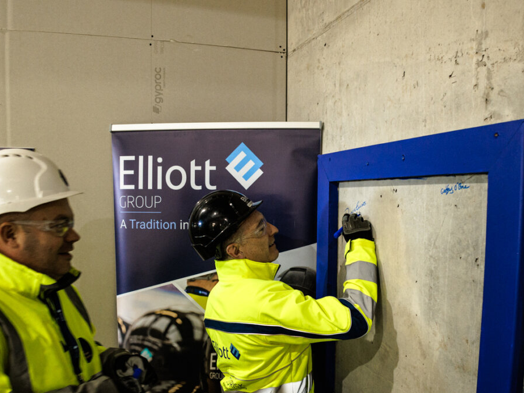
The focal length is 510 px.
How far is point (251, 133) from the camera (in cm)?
171.9
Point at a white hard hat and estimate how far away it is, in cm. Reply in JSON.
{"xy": [11, 186], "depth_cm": 109.3}
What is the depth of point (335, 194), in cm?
157.8
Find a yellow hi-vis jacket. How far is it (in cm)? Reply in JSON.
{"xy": [279, 354], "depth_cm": 138.3}
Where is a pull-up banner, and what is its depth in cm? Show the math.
Position in the image: (198, 173)
Edge pixels: (117, 219), (318, 152)
Apparent span = √((318 − 117)² + (219 − 152)²) = 212 px
Real span ≈ 73.5 cm
Depth = focal length × real span ÷ apparent span = 510 × 73.5 ÷ 212 = 176.8 cm
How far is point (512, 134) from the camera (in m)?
0.957
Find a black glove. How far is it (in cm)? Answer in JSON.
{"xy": [129, 377], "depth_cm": 120.2}
